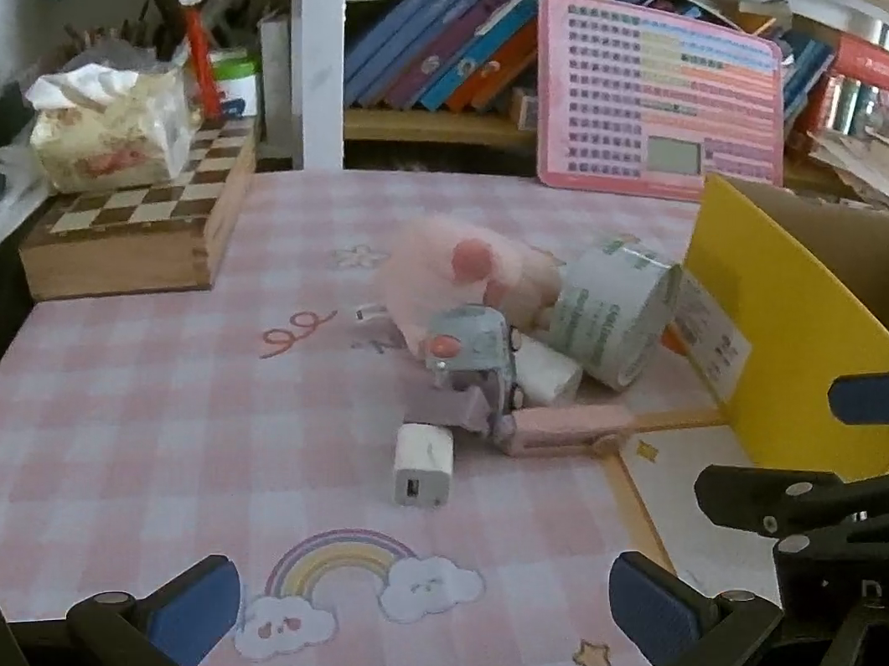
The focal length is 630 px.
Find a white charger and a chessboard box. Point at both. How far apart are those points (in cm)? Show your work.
White charger: at (421, 446), depth: about 28.2 cm
Chessboard box: at (165, 234), depth: about 38.6 cm
Gap in the image plane: about 22.0 cm
Depth gap = 38.6 - 28.2 = 10.4 cm
Distance = sqrt(gap in the image plane^2 + depth gap^2) = sqrt(22.0^2 + 10.4^2) = 24.3 cm
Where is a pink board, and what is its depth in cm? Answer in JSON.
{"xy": [649, 99], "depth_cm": 58.7}
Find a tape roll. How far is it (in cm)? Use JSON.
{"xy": [617, 299], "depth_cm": 31.5}
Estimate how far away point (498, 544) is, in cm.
27.6
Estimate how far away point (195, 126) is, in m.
0.534
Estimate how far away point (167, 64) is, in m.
0.533
